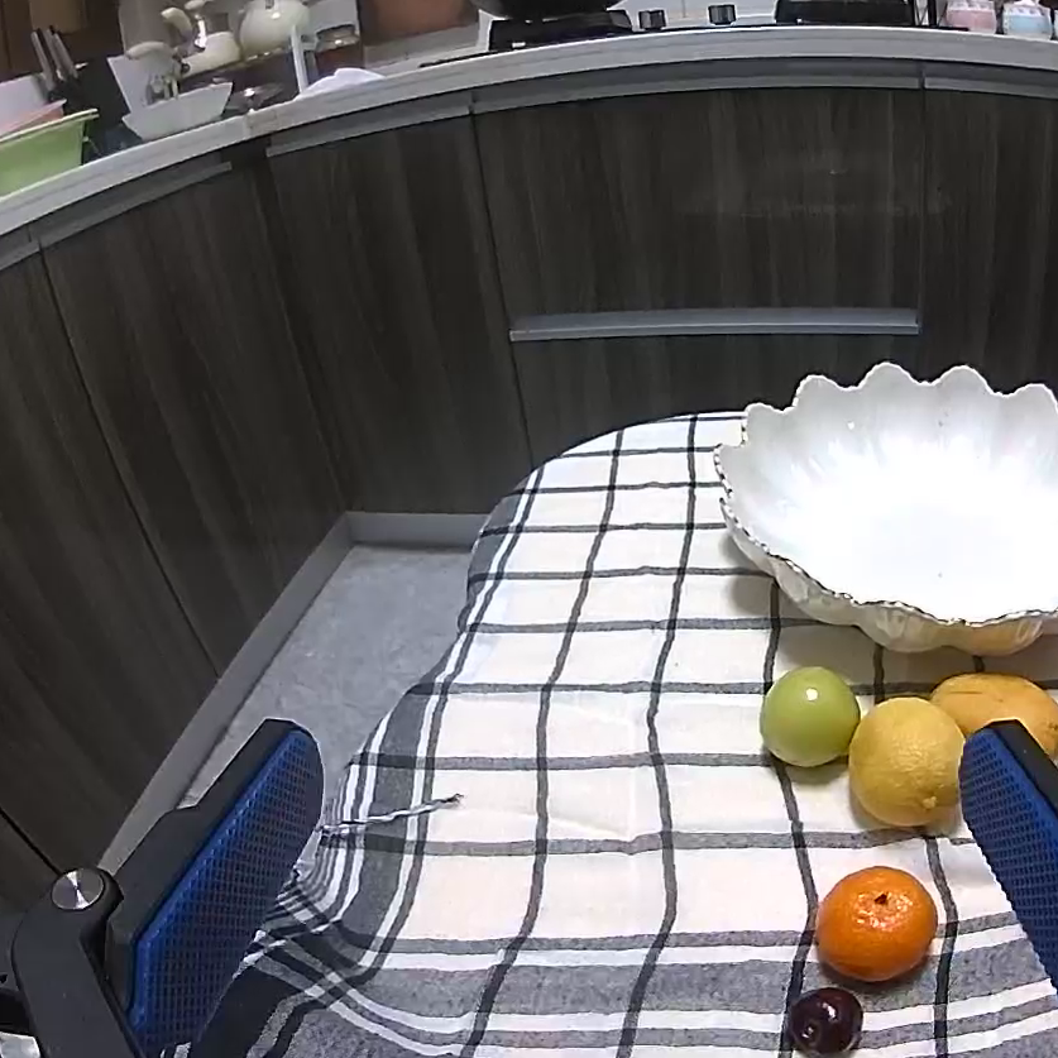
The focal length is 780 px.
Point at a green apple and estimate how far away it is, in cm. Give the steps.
Pixel: (808, 709)
Opposite edges: (789, 763), (829, 669)
Apparent size = sqrt((829 - 789)**2 + (763 - 669)**2) = 102 px
Real size ~ 4.9 cm
Depth = focal length * real size / apparent size = 780 * 4.9 / 102 = 37.5 cm
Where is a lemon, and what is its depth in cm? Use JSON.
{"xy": [905, 750], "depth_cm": 30.7}
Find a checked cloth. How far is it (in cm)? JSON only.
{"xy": [540, 977], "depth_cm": 27.6}
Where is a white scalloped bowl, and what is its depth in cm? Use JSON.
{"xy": [905, 510], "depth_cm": 52.6}
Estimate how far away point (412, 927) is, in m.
0.298
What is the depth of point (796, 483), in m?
0.540
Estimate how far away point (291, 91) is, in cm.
127.5
